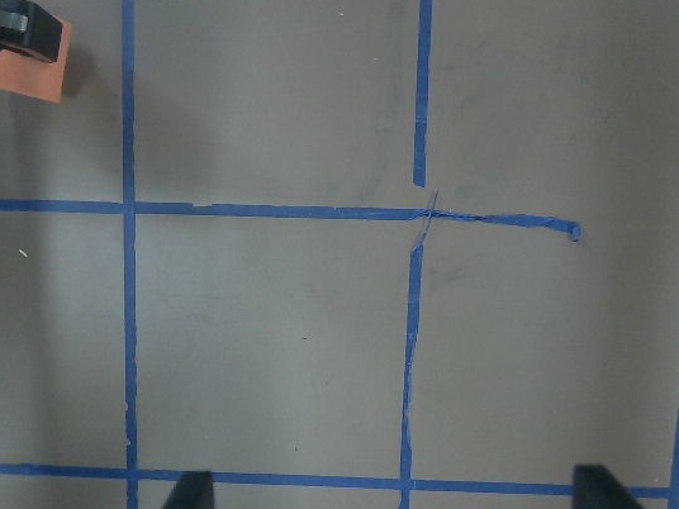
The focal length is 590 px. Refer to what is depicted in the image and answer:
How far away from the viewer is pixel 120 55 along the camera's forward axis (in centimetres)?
48.8

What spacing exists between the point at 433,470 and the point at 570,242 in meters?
0.231

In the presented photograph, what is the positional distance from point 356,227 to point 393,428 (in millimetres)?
180

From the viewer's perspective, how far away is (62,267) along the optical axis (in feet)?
1.664

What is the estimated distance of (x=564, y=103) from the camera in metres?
0.482

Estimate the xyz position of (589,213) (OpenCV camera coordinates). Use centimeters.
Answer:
(20.9, -3.4, 49.0)

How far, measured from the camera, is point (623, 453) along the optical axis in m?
0.509

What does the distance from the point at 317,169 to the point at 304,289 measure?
0.336ft

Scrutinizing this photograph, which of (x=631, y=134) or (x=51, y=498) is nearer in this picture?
(x=631, y=134)

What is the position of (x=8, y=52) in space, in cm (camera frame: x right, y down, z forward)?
(-23.8, -14.5, 42.7)

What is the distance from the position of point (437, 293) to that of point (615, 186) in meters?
0.171

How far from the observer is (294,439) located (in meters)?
0.517

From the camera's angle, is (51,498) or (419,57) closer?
(419,57)

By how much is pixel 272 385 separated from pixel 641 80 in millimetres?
398

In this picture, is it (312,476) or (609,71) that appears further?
(312,476)

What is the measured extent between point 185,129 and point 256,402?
0.241 meters

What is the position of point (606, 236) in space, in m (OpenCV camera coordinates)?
(0.223, -0.015, 0.491)

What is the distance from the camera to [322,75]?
19.11 inches

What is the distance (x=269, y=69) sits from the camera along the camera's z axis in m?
0.486

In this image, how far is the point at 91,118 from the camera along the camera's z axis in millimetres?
494

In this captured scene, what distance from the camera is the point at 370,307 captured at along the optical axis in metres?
0.503
